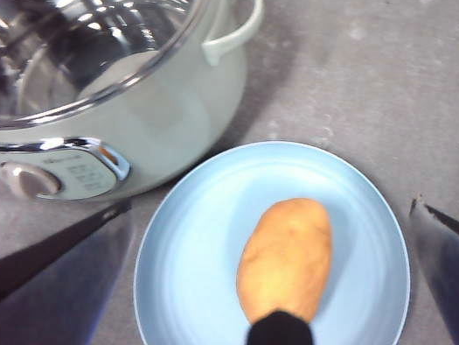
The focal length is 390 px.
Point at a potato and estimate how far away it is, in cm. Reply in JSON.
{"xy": [286, 257], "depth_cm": 25.5}
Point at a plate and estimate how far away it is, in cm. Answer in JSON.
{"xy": [196, 240], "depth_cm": 32.5}
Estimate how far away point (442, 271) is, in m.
0.09
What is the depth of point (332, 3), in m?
0.46
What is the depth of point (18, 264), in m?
0.07
